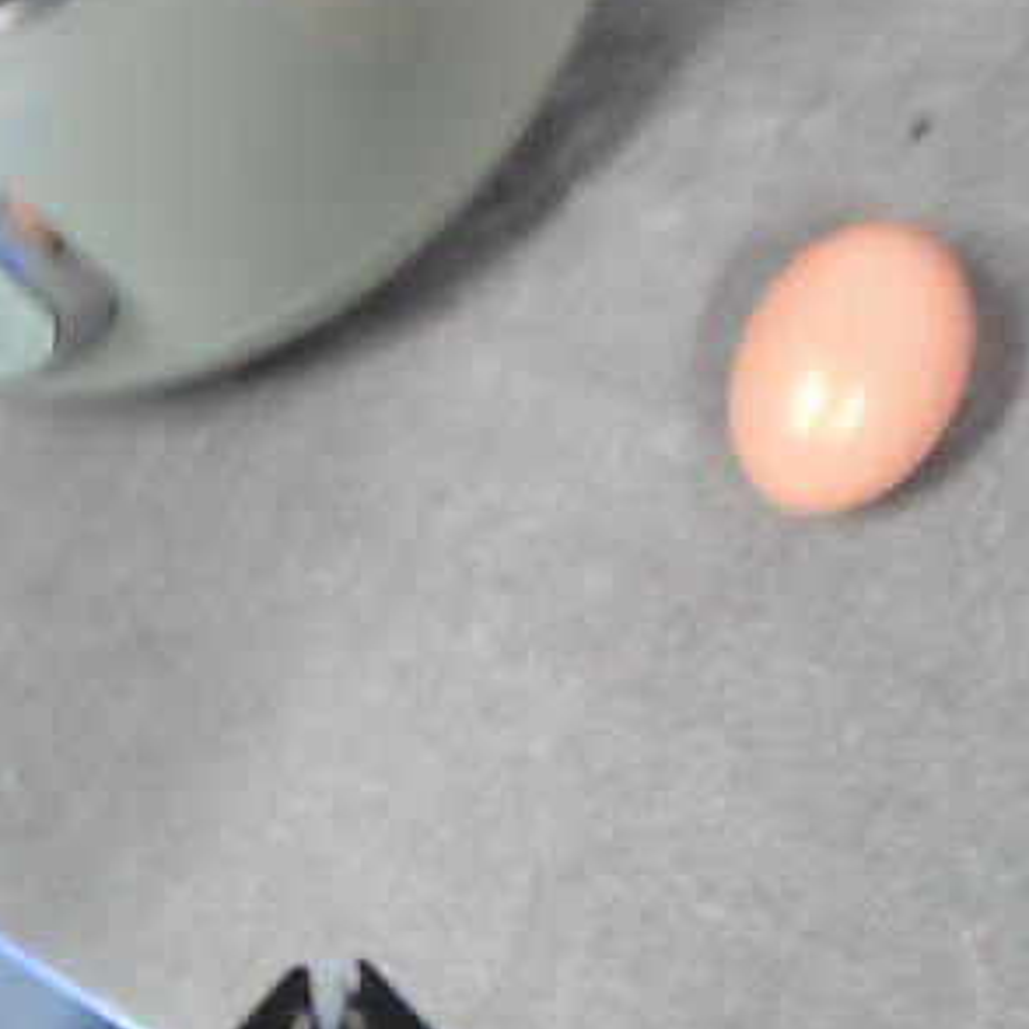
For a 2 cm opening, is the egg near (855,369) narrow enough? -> No.
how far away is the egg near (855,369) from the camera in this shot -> 0.301 m.
